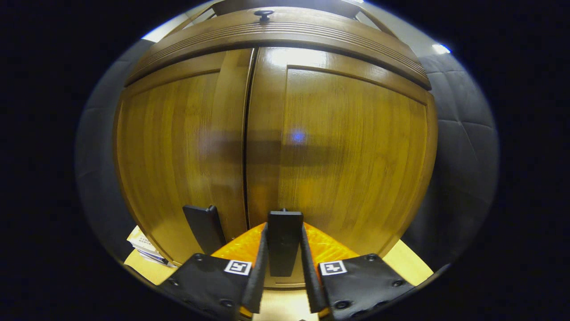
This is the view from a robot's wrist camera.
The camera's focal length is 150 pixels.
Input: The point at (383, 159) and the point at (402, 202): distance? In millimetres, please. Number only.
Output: 102
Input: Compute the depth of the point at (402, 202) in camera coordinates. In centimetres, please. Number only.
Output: 15.7
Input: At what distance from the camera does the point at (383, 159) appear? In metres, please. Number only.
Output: 0.133
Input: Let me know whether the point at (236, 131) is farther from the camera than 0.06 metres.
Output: yes
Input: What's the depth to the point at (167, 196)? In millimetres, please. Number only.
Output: 135
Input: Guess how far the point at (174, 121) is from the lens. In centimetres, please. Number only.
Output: 11.3
